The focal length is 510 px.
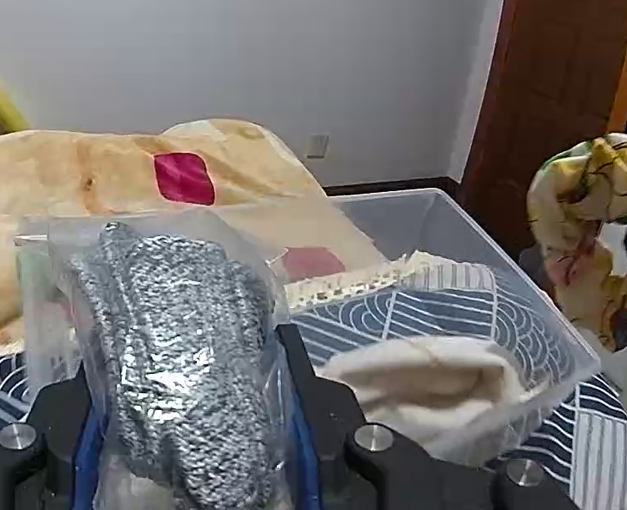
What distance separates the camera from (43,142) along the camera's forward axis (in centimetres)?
64.6

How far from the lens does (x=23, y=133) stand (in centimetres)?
65.2

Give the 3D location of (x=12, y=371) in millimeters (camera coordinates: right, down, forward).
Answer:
(-154, 65, 232)

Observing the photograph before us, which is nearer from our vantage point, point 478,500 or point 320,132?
point 478,500

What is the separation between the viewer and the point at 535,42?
1942mm

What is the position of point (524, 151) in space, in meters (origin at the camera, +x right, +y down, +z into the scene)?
(0.954, -0.426, 2.109)

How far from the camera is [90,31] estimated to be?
125.7 centimetres

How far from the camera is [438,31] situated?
2.001 meters

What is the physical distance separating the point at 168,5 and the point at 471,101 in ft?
4.972

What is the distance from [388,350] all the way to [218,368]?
0.148 metres

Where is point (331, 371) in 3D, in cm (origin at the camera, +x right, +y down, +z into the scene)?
(0.9, 5.3, 23.2)

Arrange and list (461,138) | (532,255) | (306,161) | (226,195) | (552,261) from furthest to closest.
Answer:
1. (461,138)
2. (306,161)
3. (532,255)
4. (226,195)
5. (552,261)

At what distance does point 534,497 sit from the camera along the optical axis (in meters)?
0.072

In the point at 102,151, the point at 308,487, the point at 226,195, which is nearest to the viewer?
the point at 308,487

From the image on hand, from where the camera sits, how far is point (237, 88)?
1632 mm

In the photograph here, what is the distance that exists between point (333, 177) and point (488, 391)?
6.284ft

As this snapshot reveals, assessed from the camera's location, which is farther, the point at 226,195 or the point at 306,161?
the point at 306,161

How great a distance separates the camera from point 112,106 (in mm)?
1418

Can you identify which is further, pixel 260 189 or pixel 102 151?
pixel 260 189

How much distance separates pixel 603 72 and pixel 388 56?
2.938 feet

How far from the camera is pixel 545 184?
0.173m

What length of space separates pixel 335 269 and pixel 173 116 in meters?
1.383

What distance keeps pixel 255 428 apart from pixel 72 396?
0.034 m
